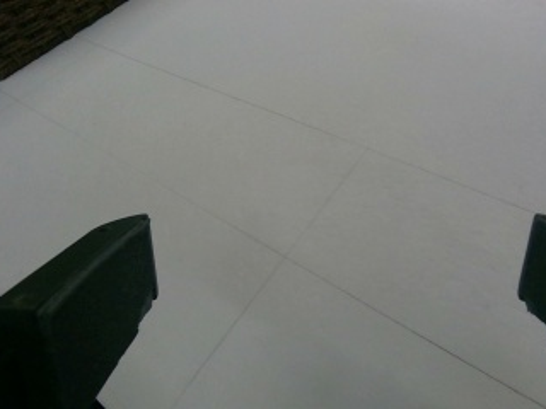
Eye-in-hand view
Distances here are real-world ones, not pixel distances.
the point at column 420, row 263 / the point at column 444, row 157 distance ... 0.076 m
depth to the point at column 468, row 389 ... 0.152 m
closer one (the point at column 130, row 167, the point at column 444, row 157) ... the point at column 444, row 157
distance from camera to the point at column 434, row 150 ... 0.230 m
